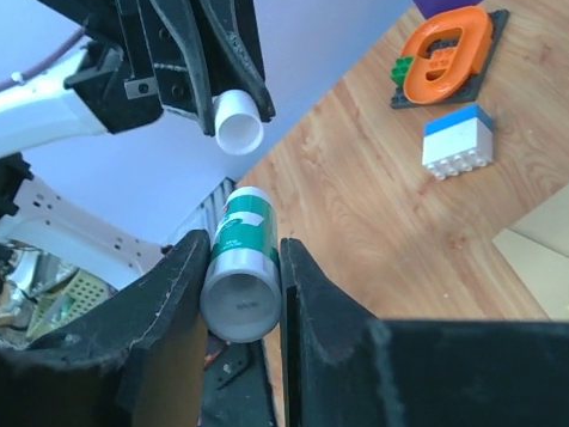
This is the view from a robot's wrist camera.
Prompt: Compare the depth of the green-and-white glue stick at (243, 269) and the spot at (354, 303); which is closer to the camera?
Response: The spot at (354, 303)

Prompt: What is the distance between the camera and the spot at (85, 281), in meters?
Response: 1.024 m

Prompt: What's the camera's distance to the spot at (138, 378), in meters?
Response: 0.068 m

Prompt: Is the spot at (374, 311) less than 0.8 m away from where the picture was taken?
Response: Yes

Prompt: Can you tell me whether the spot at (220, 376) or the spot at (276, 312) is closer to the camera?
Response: The spot at (276, 312)

